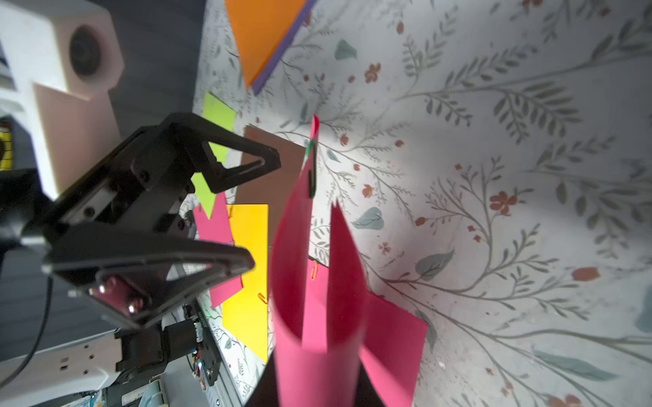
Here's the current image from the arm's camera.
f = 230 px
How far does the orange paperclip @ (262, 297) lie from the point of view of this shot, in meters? Roughly 0.324m from the viewpoint.
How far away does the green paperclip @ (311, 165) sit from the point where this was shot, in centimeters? Its depth is about 9.4cm.
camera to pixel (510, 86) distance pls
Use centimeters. It's roughly 13.9cm from the lens.
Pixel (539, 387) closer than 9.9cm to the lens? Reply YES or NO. NO
